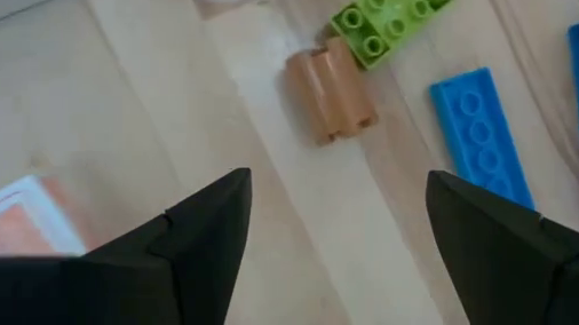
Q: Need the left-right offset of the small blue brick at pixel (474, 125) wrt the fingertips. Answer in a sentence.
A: For the fingers to line up with the small blue brick at pixel (474, 125), the hand should shift 7.9 centimetres right.
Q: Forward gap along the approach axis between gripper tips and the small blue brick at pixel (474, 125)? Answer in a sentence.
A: Along where the gripper points, the separation between its tips and the small blue brick at pixel (474, 125) is 9.0 centimetres.
